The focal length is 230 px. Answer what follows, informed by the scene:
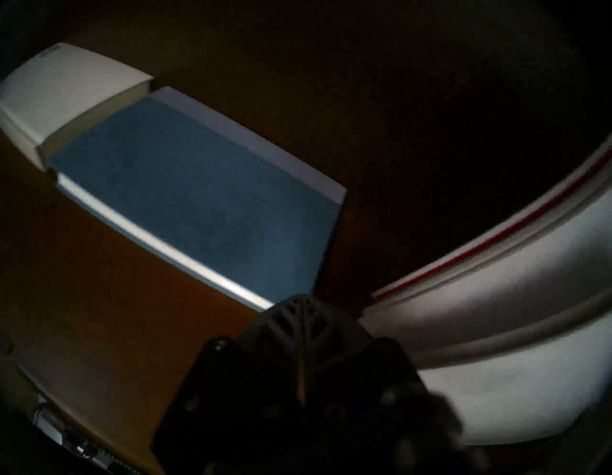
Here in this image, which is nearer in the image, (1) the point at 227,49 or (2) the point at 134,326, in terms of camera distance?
(2) the point at 134,326

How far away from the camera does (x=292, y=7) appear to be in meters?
0.15

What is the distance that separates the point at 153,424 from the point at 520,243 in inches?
9.30

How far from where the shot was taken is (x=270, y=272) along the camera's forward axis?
0.17 m

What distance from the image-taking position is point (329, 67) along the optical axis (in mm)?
183

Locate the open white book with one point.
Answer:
(496, 331)

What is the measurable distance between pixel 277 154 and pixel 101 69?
24.4 centimetres

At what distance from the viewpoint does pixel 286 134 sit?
24.5cm

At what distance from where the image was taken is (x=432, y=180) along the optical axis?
224mm

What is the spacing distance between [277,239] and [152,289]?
103 mm

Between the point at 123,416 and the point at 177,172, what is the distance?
0.18m

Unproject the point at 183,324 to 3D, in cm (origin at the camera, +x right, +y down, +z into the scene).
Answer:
(-8.6, 6.5, 16.1)

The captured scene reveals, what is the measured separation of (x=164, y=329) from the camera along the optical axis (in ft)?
0.51

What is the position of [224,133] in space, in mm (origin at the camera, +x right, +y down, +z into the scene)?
(-80, -105, 230)

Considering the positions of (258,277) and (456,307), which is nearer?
(456,307)

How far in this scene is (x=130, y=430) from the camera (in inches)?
4.44

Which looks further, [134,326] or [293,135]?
[293,135]

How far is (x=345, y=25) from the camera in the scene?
15.5 cm
